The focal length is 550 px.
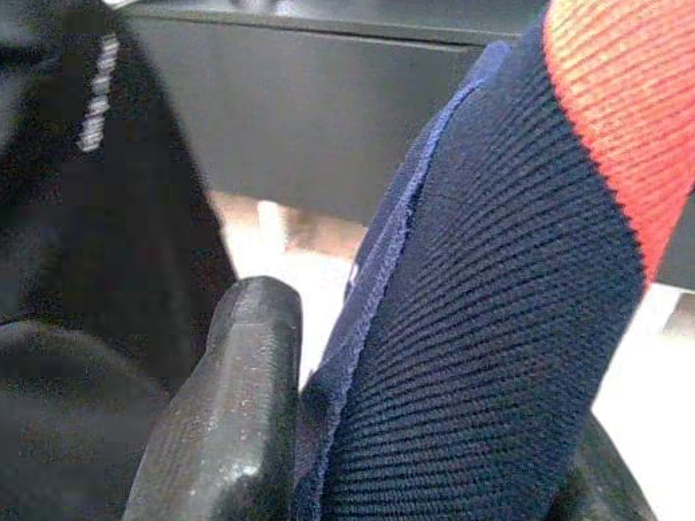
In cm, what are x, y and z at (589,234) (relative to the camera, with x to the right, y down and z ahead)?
(2.5, -0.3, 5.7)

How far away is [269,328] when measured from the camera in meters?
0.074

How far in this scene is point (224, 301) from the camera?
0.090 meters

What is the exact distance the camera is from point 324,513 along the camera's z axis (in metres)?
0.065

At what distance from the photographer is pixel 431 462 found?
5.8 centimetres

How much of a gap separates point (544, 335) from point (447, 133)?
2.9cm

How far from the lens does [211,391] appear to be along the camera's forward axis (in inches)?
2.49

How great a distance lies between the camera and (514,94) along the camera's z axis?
2.40 inches

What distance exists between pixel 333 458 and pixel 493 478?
1.9 cm

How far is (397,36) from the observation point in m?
0.697

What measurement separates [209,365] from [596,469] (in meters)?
0.048

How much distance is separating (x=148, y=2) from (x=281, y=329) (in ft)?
3.002

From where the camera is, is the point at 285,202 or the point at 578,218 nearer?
the point at 578,218

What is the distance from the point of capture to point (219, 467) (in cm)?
5.5

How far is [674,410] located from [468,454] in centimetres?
101.6

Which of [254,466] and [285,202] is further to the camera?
[285,202]

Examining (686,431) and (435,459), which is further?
(686,431)

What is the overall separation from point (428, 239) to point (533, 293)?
14 mm

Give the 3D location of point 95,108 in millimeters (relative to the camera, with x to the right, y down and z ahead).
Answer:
(-147, -89, 310)

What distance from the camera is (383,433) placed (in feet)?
0.202

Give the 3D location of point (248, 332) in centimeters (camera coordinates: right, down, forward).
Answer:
(-1.3, 1.0, 7.2)
